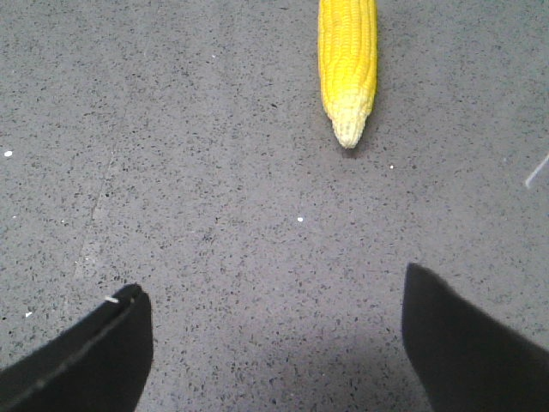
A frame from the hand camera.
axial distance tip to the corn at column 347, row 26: 27.5 cm
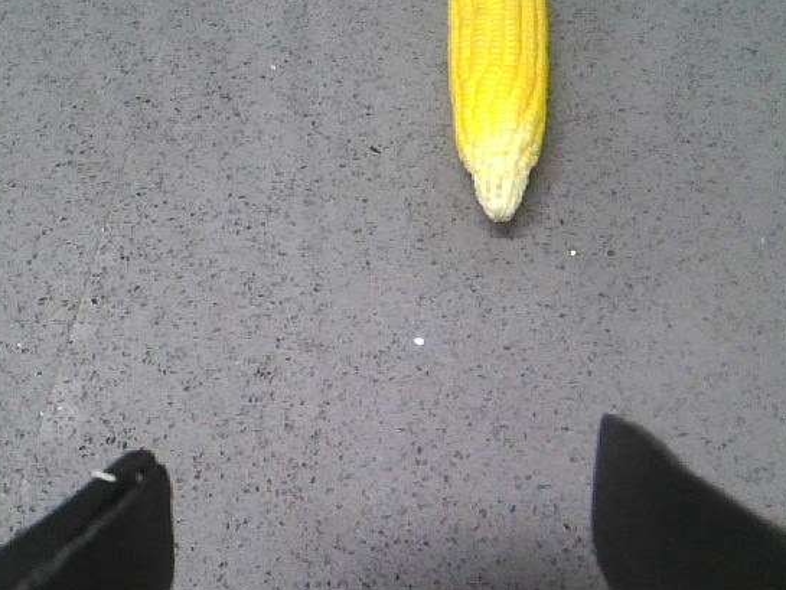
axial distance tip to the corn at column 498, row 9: 28.1 cm
